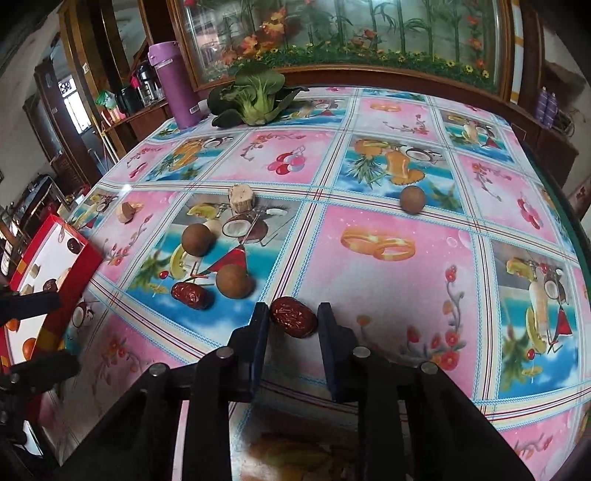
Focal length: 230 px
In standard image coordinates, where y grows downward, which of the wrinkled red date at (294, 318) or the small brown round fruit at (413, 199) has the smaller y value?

the small brown round fruit

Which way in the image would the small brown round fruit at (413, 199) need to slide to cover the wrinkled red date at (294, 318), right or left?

left

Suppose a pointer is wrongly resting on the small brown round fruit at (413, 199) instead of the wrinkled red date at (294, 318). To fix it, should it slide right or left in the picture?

left

